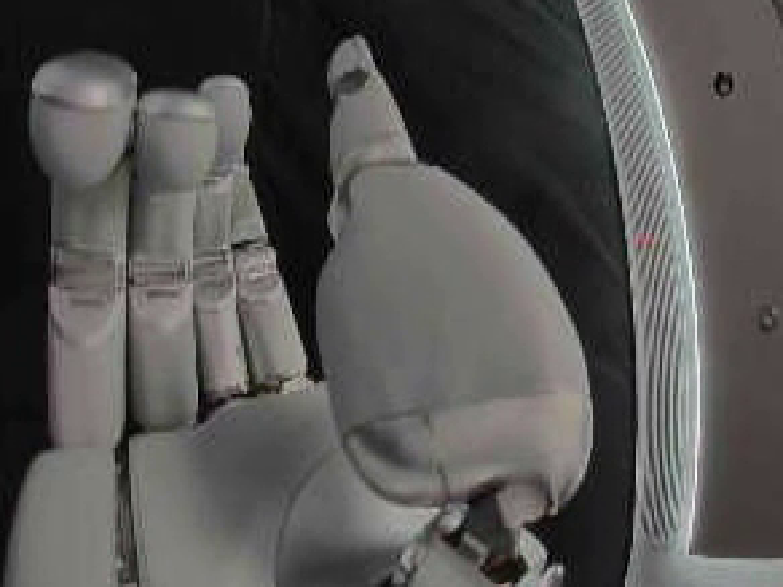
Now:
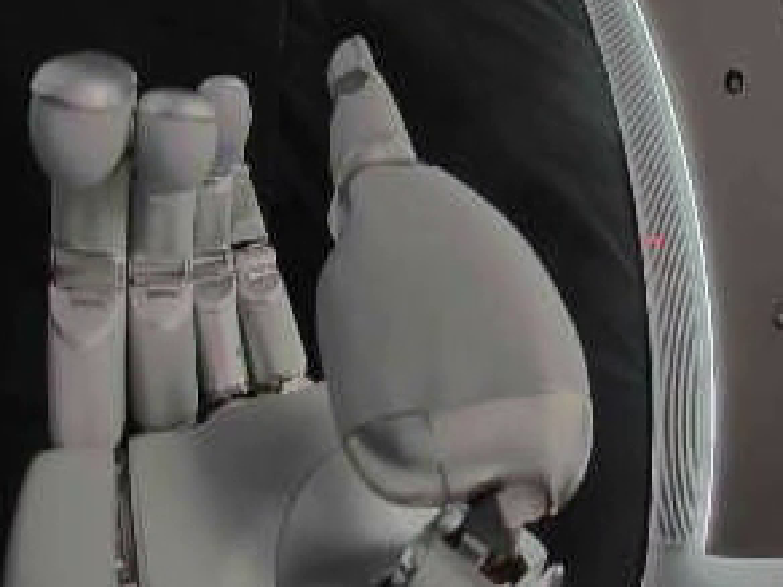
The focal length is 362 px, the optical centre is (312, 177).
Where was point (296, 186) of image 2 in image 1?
[281, 183]
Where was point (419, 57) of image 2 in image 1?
[409, 53]
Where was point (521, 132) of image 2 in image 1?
[511, 132]
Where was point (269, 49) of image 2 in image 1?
[256, 42]
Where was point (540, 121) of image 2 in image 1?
[530, 121]
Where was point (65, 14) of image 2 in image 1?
[49, 3]
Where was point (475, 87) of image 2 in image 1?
[466, 85]
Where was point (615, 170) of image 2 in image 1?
[605, 171]
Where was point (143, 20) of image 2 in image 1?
[128, 10]
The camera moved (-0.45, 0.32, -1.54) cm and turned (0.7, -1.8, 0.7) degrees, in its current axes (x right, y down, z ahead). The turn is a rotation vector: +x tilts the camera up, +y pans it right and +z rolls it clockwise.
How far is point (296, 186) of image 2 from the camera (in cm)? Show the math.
In image 1: (281, 183)
Lens distortion: small
Corrected for the turn = (281, 183) rotated by (-0.7, 1.8, -0.7) degrees = (293, 188)
Parallax in x = 293 - 296 = -3 px, too small to triangulate
Estimated depth ≈ 67.9 cm
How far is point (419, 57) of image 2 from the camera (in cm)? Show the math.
In image 1: (409, 53)
Lens distortion: too large to triangulate
Estimated depth ≈ 84.0 cm
